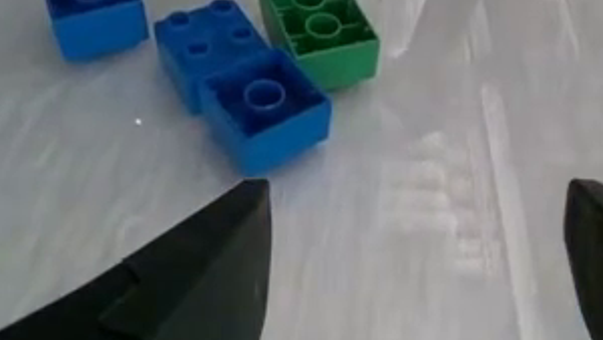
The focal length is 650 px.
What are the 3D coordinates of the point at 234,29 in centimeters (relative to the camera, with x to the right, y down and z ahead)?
(-2.3, -4.9, 22.6)

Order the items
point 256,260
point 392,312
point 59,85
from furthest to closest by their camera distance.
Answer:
point 59,85
point 392,312
point 256,260

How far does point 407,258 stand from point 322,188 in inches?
1.42

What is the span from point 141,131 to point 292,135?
55 mm

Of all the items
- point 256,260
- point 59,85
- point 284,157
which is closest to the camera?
point 256,260

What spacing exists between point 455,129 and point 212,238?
0.544ft

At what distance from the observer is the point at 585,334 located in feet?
0.616

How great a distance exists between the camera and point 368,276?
198 mm

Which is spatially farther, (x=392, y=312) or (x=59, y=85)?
(x=59, y=85)

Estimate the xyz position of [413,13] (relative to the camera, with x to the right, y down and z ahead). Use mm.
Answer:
(48, -66, 269)

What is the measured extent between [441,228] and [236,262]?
0.134 metres

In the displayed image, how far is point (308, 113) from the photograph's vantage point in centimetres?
20.7

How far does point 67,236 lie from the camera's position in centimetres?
20.5

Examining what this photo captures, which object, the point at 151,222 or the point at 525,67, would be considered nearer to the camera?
the point at 151,222

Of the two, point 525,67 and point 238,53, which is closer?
point 238,53

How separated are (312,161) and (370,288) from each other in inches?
1.92

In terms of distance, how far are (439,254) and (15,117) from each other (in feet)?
0.495

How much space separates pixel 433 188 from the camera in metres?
0.217

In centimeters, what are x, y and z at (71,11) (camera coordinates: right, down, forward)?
(-8.3, -5.8, 23.7)

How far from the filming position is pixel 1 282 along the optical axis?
0.196m

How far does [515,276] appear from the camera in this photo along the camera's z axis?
7.82 inches

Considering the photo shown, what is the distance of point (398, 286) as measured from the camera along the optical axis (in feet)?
0.645

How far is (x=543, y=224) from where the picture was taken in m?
0.209
